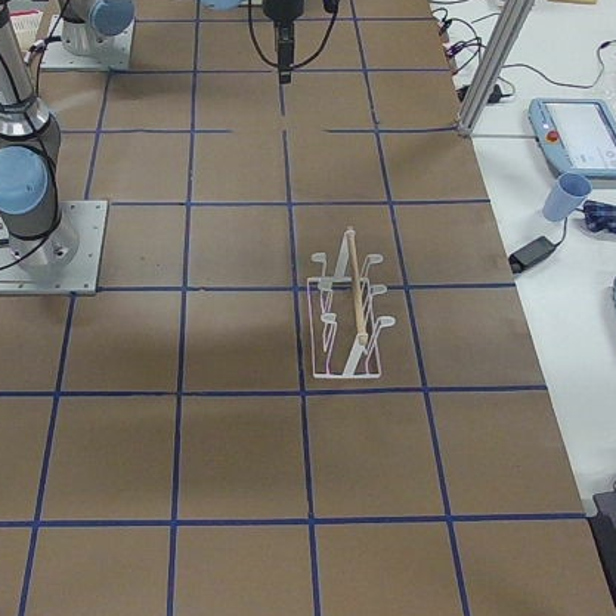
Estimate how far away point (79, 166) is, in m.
1.364
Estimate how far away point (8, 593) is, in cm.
89.4
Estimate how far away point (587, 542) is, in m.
0.921
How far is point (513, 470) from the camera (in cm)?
98.2
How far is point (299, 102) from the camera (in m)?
1.478
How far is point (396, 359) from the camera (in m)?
1.094
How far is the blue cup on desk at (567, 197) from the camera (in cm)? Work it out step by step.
True span ≈ 12.0 cm
Edges: (555, 220), (579, 174)
Apparent span = √((579 − 555)² + (220 − 174)²) = 52 px
Focal length ≈ 550 px
Depth = focal length × true span / apparent span = 550 × 12.0 / 52 = 126.9 cm
